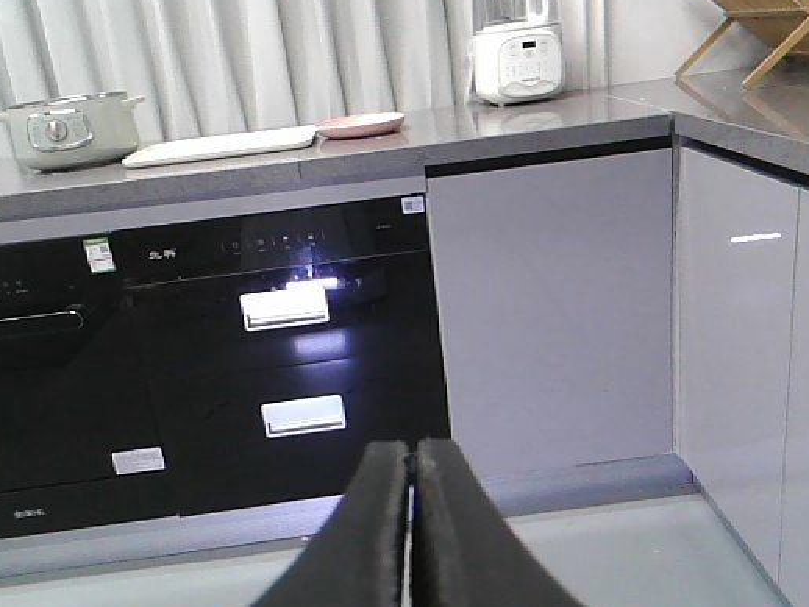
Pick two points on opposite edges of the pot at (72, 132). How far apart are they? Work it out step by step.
Physical size ≈ 13.3 cm
Edge pixels: (68, 97), (77, 165)
Apparent size = √((77 - 68)² + (165 - 97)²) = 69 px
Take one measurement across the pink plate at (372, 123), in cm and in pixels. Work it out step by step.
Physical size ≈ 18.0 cm
Edge pixels: (317, 131), (404, 119)
Apparent size = √((404 - 317)² + (131 - 119)²) = 88 px
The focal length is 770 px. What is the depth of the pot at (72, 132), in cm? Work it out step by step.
Distance = focal length · physical size / apparent size = 770 · 13.3 / 69 = 148.4 cm
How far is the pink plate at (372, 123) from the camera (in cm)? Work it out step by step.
Distance = focal length · physical size / apparent size = 770 · 18.0 / 88 = 157.5 cm
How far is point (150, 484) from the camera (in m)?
1.623
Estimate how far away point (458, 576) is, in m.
0.080
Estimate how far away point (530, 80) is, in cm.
179.0
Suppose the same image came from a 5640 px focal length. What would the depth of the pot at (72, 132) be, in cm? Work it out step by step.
Distance = focal length · physical size / apparent size = 5640 · 13.3 / 69 = 1087.1 cm
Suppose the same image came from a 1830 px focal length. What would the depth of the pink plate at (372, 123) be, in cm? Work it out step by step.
Distance = focal length · physical size / apparent size = 1830 · 18.0 / 88 = 374.3 cm
